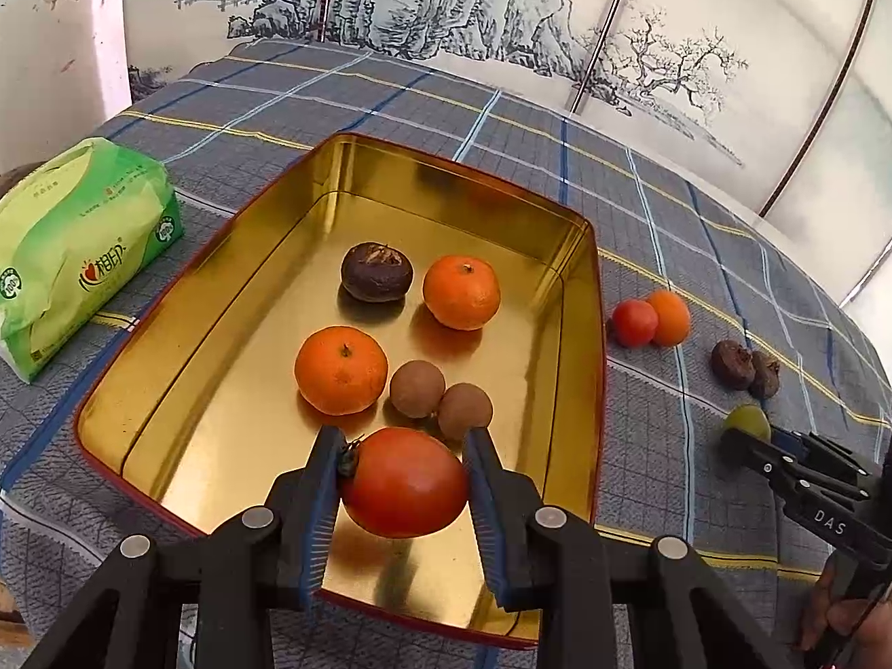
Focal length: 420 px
Between the red tomato near (x=409, y=487) and the green fruit near (x=745, y=417), which has the smaller pixel column number, counting from the image's left edge: the red tomato near (x=409, y=487) or the green fruit near (x=745, y=417)?
(1) the green fruit
(2) the red tomato
2

Of the green fruit near (x=745, y=417) and the dark fruit near (x=375, y=273), how many sit further left in the photo than the dark fruit near (x=375, y=273): one or none?
(1) none
(2) one
1

If objects in the photo were listed from top to bottom, which of the red tomato near (x=409, y=487) or the dark fruit near (x=375, y=273) would come later?
(1) the red tomato
(2) the dark fruit
1

